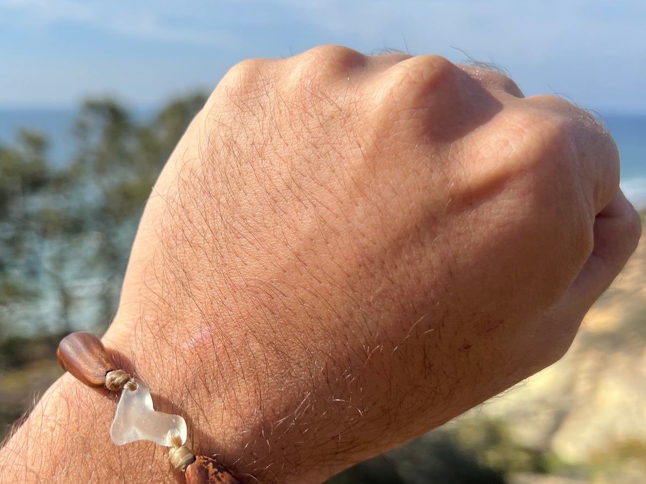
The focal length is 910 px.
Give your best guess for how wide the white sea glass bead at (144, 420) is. 1.2 centimetres.
